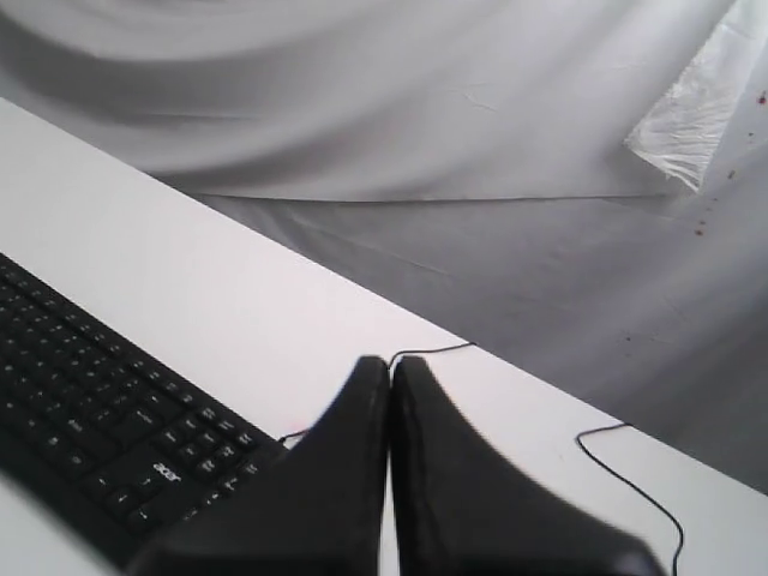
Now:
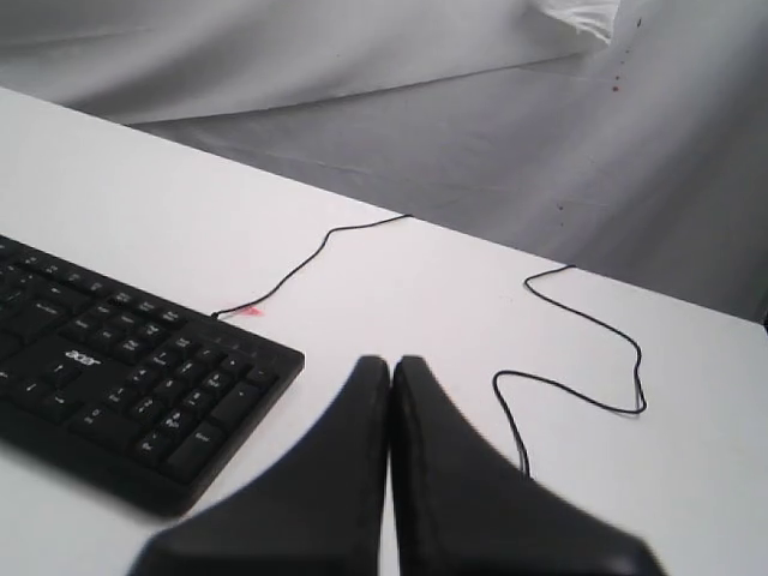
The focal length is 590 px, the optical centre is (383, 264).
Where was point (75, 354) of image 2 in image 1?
[161, 467]
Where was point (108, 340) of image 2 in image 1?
[191, 457]
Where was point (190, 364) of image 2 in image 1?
hidden
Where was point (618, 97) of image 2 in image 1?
[701, 242]
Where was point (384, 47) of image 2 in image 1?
[474, 162]
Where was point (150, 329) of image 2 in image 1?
[227, 451]
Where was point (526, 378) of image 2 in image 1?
hidden
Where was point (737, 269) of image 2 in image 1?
out of view
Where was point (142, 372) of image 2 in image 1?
[214, 496]
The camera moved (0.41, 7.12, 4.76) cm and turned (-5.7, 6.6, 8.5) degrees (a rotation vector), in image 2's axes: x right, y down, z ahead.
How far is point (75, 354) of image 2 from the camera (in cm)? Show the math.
Match in image 1: (161, 467)
Lens distortion: small
Corrected for the turn = (161, 467) rotated by (5.7, -6.6, -8.5) degrees = (118, 447)
Parallax in y = 447 - 354 = 93 px
Pixels from centre = 447 - 264 = 183 px
Depth = (focal length × move down - pixels from centre × move ahead) / parallax = (590 × 7.12 - 183 × 4.76) / 93 = (4200.8 - 871.08) / 93 = 3329.72 / 93 = 35.8 cm
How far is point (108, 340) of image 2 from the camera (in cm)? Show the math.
Match in image 1: (191, 457)
Lens distortion: small
Corrected for the turn = (191, 457) rotated by (5.7, -6.6, -8.5) degrees = (147, 432)
Parallax in y = 432 - 340 = 92 px
Pixels from centre = 432 - 264 = 168 px
Depth = (focal length × move down - pixels from centre × move ahead) / parallax = (590 × 7.12 - 168 × 4.76) / 92 = (4200.8 - 799.68) / 92 = 3401.12 / 92 = 37.0 cm
